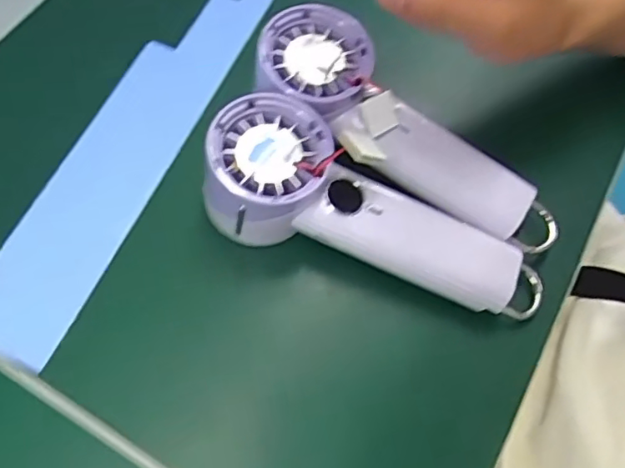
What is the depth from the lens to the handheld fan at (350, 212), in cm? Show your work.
Edges: (202, 184), (540, 281)
Physical size across the line of sight ~ 18.6 cm
Apparent size = sqrt((540 - 202)**2 + (281 - 184)**2) = 352 px
Focal length ~ 560 px
Depth = focal length * physical size / apparent size = 560 * 18.6 / 352 = 29.6 cm
